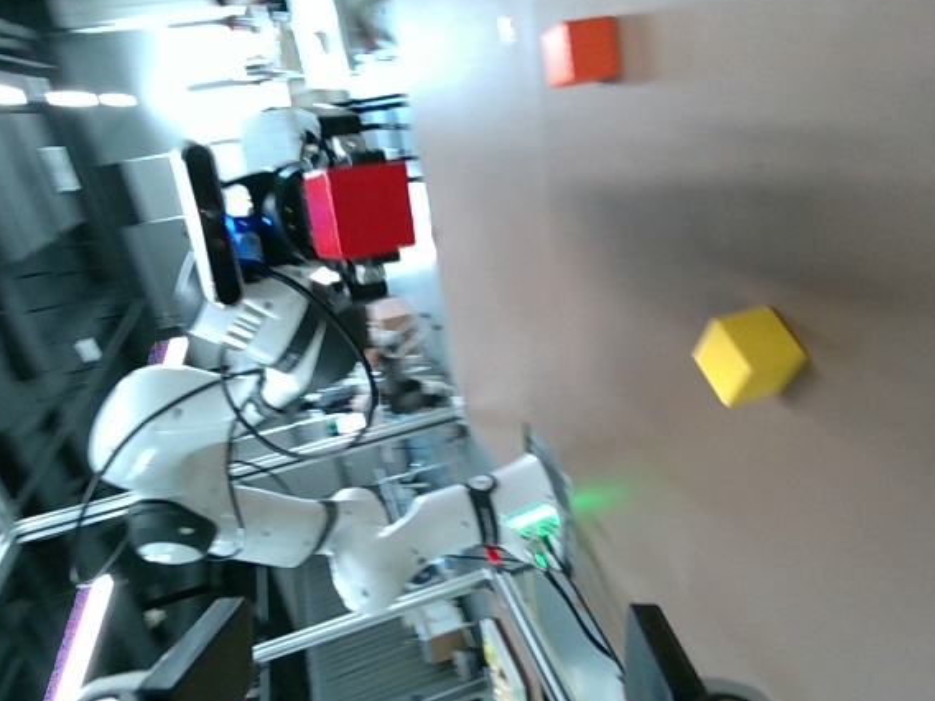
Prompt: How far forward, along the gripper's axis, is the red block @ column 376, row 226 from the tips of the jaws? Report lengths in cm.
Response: ~27.5 cm.

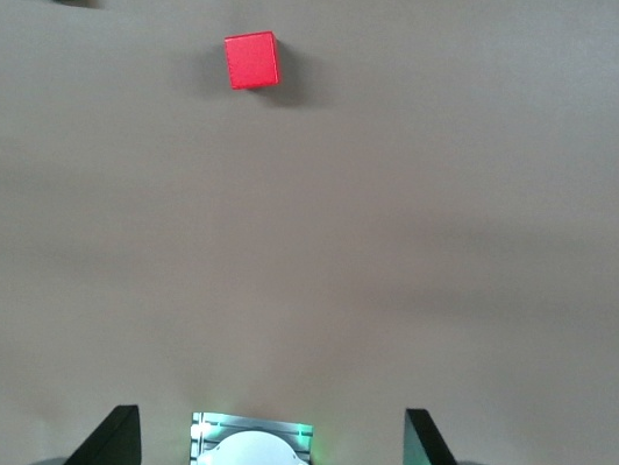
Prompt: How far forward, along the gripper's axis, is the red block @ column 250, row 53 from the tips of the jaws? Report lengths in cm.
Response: ~34.7 cm.

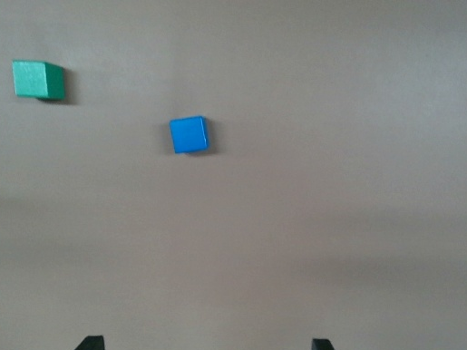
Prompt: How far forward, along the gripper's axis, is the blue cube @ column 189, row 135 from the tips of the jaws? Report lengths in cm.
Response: ~37.7 cm.

